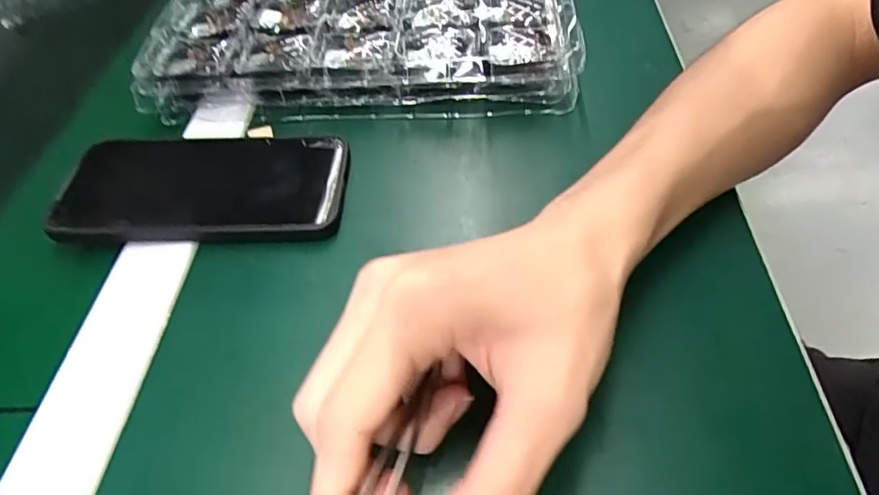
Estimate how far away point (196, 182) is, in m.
0.32
